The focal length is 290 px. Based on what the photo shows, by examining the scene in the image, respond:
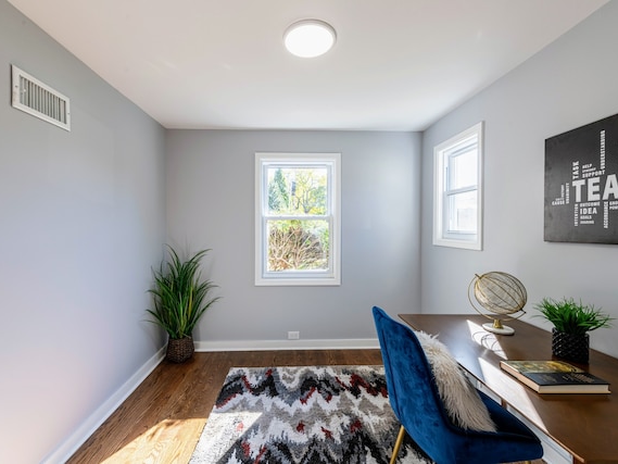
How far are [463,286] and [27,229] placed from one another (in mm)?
3063

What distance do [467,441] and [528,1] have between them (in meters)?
2.00

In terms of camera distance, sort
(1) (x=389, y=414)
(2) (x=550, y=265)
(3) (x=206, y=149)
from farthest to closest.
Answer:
(3) (x=206, y=149) → (1) (x=389, y=414) → (2) (x=550, y=265)

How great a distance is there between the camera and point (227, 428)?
195cm

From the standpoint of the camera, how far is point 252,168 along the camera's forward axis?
326 cm

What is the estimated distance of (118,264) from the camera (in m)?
2.28

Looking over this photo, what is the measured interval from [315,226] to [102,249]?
2.08 m

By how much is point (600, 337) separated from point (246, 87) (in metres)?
2.66

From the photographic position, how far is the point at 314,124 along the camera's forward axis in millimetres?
3091

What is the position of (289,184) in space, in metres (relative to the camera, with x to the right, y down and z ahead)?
(-0.24, -0.56, 3.40)

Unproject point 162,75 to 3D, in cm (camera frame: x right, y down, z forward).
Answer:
(-107, -113, 207)

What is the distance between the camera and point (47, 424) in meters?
1.58

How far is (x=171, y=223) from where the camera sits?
3.20 meters

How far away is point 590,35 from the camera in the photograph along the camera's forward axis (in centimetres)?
153

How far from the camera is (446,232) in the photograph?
9.83 ft

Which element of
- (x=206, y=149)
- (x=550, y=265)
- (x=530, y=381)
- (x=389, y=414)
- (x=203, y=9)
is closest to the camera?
(x=530, y=381)

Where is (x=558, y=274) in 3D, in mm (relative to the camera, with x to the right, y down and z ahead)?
(1424, 241, 1710)

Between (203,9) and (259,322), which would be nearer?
(203,9)

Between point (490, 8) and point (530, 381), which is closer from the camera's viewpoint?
point (530, 381)

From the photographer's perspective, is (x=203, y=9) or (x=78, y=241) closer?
(x=203, y=9)

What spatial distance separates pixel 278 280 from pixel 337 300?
705mm

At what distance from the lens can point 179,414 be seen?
2.11 metres

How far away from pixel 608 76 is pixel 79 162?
2.98 metres
